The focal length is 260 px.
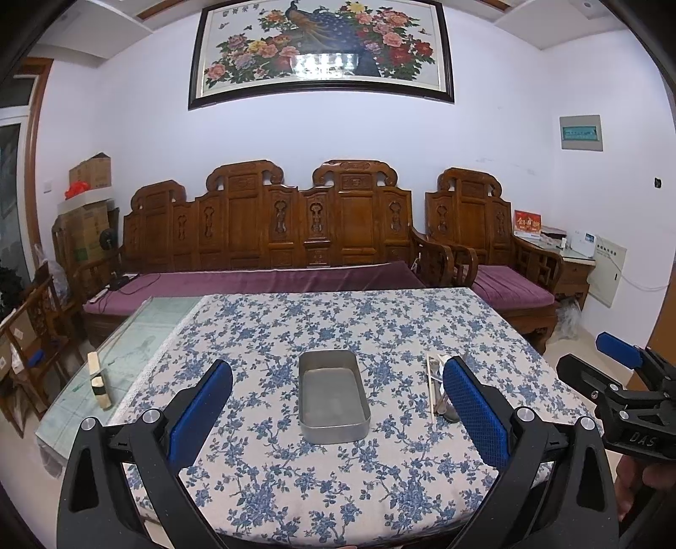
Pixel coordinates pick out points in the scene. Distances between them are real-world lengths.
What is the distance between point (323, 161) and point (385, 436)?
1513 mm

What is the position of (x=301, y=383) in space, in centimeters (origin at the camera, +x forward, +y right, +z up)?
(51.7, -7.6, -20.3)

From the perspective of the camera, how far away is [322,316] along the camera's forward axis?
0.810 m

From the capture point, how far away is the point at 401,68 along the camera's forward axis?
1.228 metres

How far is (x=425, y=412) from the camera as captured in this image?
0.454m

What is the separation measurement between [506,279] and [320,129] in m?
1.454

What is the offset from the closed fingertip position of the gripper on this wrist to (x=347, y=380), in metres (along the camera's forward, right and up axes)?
(0.419, 0.022, -0.171)

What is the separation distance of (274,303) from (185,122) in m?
1.519

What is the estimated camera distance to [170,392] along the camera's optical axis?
0.471 metres

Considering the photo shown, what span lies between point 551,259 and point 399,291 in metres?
1.086

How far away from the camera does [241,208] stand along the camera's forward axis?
1510mm

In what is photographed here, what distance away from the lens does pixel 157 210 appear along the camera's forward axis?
1.471m

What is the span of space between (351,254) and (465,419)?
1511mm

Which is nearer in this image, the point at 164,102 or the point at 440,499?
the point at 440,499

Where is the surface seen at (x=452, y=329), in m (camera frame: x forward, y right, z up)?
(0.727, 0.347, -0.127)

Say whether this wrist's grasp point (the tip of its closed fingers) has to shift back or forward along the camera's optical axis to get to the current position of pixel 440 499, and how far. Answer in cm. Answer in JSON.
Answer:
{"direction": "forward", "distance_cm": 14.5}

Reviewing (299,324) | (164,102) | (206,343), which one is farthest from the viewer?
(164,102)

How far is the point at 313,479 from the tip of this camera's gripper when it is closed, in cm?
33.7

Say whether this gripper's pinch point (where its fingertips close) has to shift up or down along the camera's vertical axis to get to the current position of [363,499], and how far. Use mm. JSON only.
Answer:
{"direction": "down", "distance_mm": 285}

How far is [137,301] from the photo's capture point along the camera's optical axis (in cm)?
111.0

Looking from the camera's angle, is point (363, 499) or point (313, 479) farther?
point (313, 479)

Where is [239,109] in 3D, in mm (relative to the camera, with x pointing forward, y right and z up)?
(1313, -640, 1157)

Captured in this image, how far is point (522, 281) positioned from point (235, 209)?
1822 millimetres

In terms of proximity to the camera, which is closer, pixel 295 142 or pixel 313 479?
pixel 313 479

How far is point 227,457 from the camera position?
13.84 inches

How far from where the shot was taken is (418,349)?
2.113ft

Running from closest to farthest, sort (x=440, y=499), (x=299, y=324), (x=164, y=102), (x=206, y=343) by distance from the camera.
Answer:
(x=440, y=499) < (x=206, y=343) < (x=299, y=324) < (x=164, y=102)
